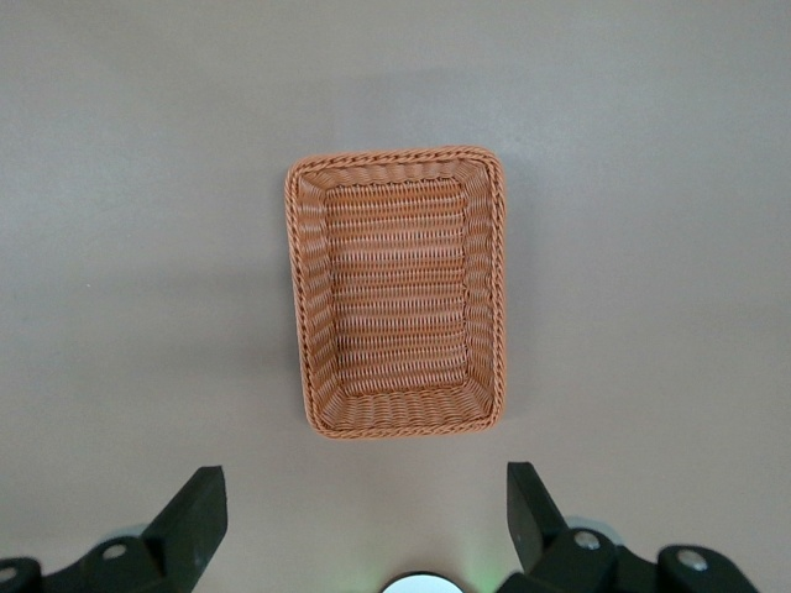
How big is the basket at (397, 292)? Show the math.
Actual size ≈ 34.0 cm
Edges: (392, 152), (409, 435)
Apparent size = √((409 − 392)² + (435 − 152)²) = 284 px
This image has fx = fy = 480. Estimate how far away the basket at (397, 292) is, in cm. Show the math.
Distance from the camera = focal length × actual size / apparent size = 480 × 34.0 / 284 = 57.5 cm
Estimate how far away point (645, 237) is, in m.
0.596
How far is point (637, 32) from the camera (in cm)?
54.9
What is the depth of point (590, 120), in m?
0.569
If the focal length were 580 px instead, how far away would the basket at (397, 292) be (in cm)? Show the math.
Distance from the camera = focal length × actual size / apparent size = 580 × 34.0 / 284 = 69.4 cm
